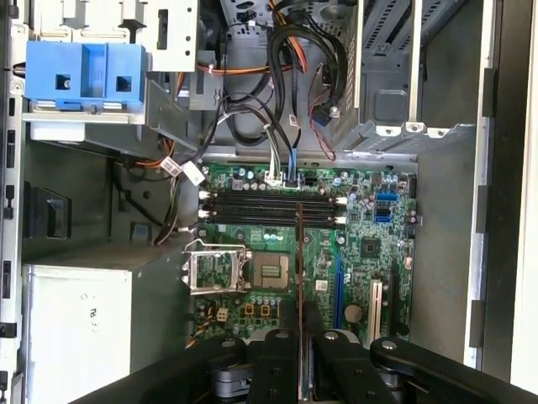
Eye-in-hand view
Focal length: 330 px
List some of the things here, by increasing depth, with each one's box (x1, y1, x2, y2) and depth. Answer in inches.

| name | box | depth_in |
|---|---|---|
| black cable bundle | [267, 13, 348, 126] | 11.1 |
| green motherboard | [194, 164, 416, 341] | 14.4 |

